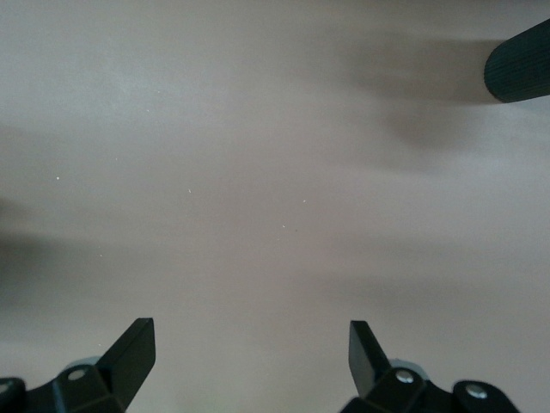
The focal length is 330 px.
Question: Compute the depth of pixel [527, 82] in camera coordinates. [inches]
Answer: 17.0 inches

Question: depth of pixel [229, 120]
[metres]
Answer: 0.535 metres

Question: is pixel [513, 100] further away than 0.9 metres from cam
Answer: no

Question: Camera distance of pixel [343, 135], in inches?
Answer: 21.2 inches

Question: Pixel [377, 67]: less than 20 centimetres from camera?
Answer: no

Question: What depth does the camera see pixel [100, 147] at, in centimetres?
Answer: 54.4 centimetres

